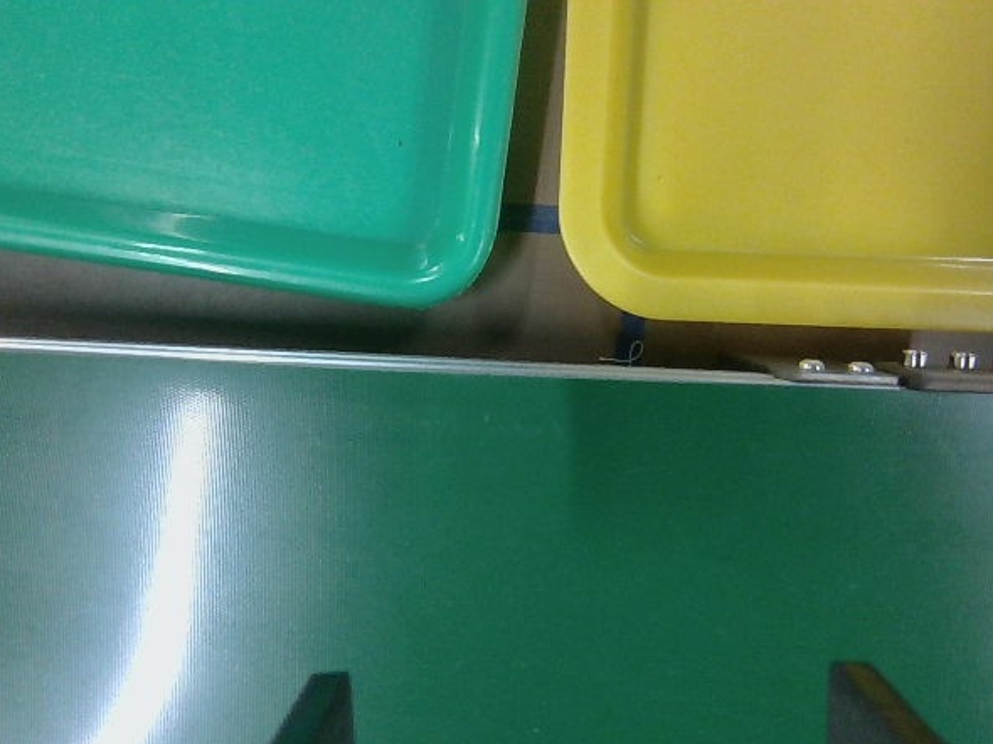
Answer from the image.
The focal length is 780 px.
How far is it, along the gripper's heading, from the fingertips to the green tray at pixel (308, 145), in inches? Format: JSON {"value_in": 5.1}
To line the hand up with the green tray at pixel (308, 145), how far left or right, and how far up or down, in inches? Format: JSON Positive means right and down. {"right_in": -3.5, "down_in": -5.3}
